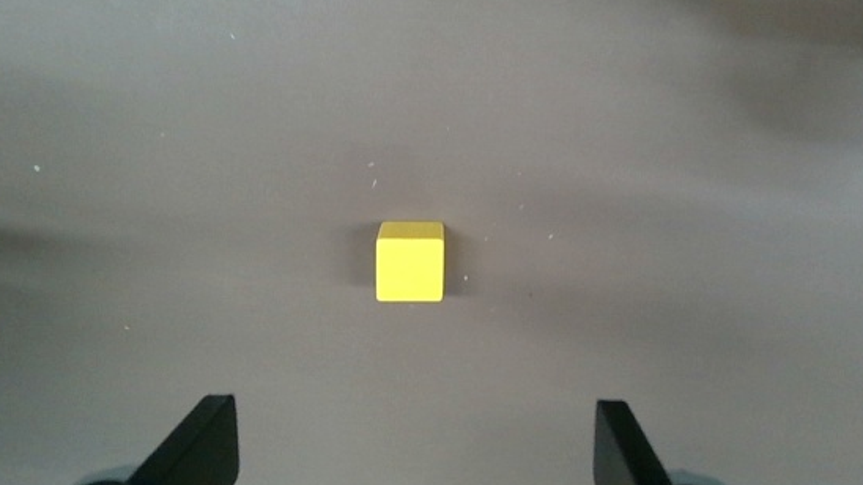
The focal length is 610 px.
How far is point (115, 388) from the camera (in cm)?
52.4
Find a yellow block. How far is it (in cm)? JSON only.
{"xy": [411, 246], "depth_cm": 44.5}
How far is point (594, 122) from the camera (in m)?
0.477
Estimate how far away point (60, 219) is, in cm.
48.9
